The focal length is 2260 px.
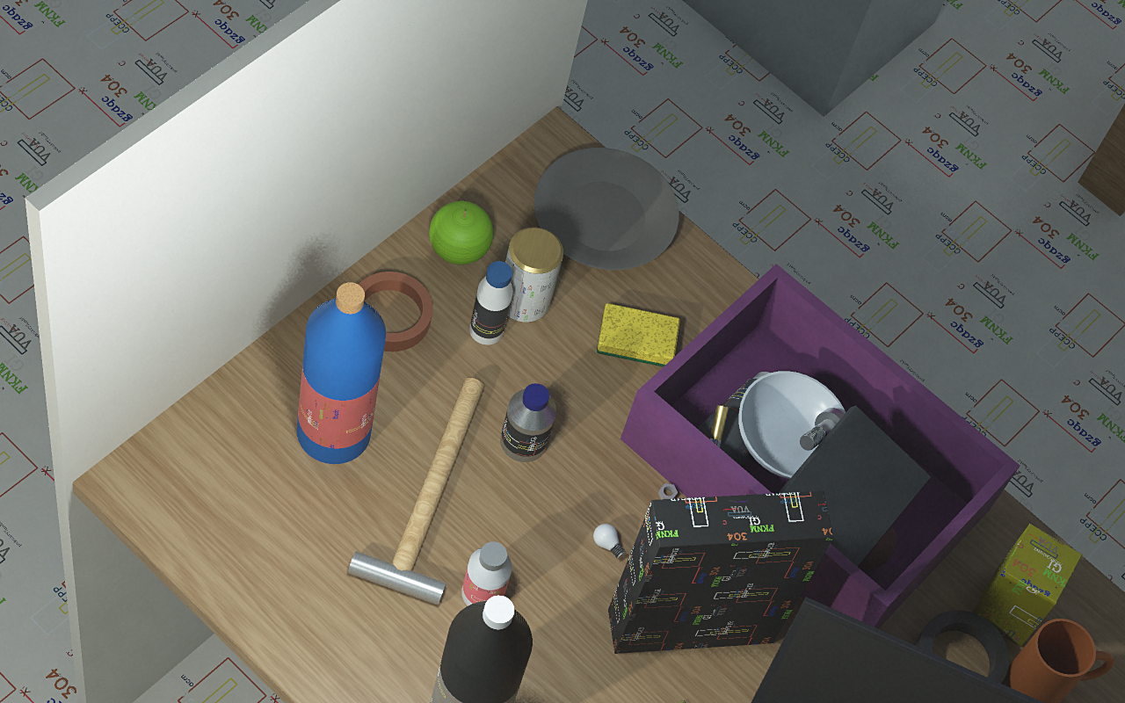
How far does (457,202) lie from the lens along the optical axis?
279.9cm

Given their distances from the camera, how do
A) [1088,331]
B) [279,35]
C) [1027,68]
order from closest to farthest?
1. [279,35]
2. [1088,331]
3. [1027,68]

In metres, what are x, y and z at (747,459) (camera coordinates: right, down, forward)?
(0.221, 0.129, 2.705)

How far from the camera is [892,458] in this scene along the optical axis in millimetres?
2643

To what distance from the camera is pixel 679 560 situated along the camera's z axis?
2.386 metres

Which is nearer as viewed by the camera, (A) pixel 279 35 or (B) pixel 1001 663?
(A) pixel 279 35

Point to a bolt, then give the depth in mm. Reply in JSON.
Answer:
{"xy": [821, 428], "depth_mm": 2653}

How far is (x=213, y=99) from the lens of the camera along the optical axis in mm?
2225

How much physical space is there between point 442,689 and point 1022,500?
5.259 feet

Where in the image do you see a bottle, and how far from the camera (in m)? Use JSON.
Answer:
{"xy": [487, 574], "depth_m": 2.527}

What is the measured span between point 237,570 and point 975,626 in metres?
0.860

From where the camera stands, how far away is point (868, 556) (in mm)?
2647

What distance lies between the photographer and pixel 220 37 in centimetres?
396.4

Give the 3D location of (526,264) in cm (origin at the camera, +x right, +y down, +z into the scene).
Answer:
(-4.2, -10.4, 270.0)

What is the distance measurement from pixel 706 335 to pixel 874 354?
20.5cm

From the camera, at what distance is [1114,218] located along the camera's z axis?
13.283ft

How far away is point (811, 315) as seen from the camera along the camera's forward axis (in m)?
2.745

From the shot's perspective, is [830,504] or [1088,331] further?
[1088,331]

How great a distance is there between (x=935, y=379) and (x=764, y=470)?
115.0 cm
